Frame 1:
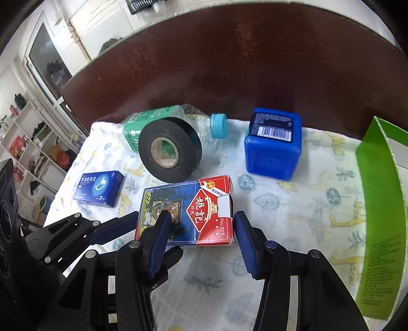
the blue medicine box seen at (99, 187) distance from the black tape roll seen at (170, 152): 13.0 cm
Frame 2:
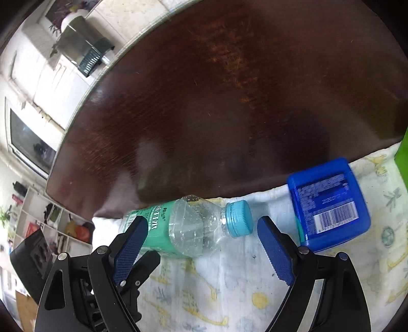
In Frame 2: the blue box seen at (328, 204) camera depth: 7.2 cm
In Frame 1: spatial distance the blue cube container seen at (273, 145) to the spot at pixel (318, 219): 9.0 cm
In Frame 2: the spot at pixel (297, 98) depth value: 6.7 cm
